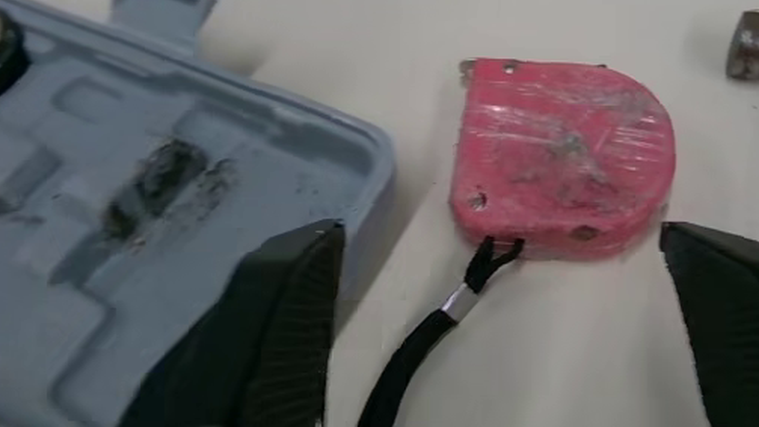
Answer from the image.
Would the centre of the photo get closer to the pink tape measure if the pink tape measure were nudged slightly leftward? Answer: yes
Reading the photo left to right like a line of English text, do you come to the pink tape measure before or after the photo's centre? Answer: after
